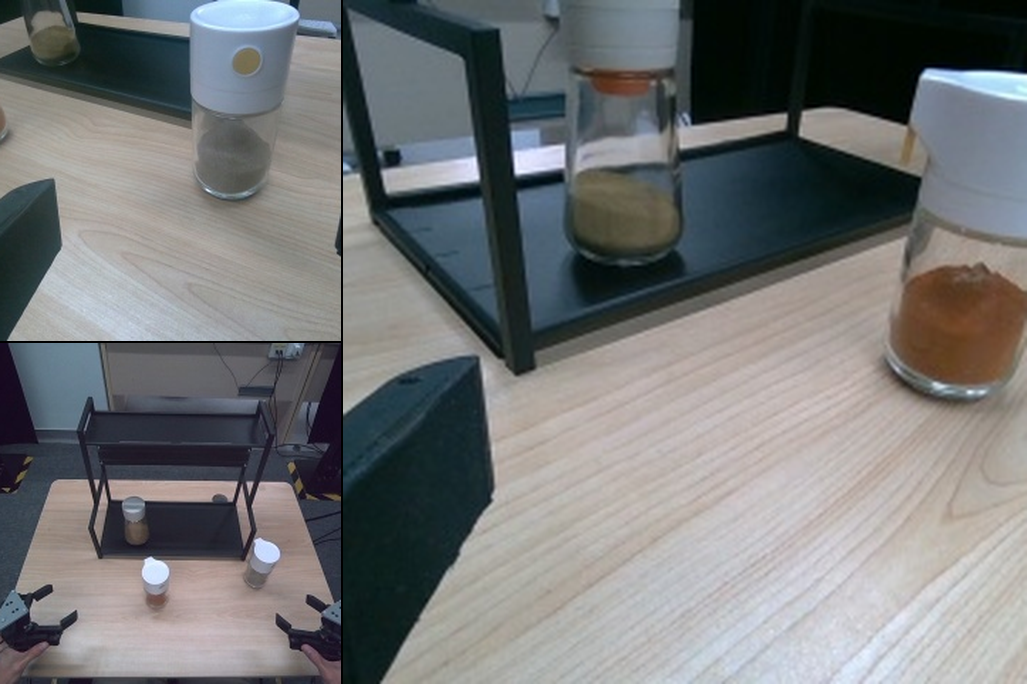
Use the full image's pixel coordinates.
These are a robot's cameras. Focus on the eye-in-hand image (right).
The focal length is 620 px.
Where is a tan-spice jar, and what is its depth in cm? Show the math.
Position in the image: (623, 135)
Endpoints: (569, 133), (678, 133)
Apparent size = 678 - 569 = 109 px
Physical size ≈ 5.8 cm
Depth = focal length × physical size / apparent size = 620 × 5.8 / 109 = 33.0 cm
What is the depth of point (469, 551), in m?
0.205
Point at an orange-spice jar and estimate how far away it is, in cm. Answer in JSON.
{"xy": [974, 243], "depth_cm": 24.9}
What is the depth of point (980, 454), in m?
0.262
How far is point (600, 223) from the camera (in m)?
0.341
